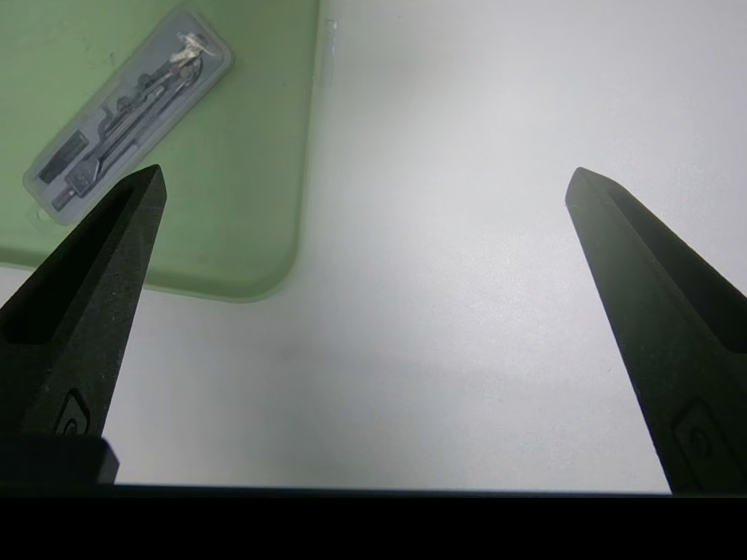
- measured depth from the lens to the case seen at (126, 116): 0.256 m
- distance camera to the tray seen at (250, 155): 0.262 m
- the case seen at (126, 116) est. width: 0.038 m
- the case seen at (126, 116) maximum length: 0.125 m
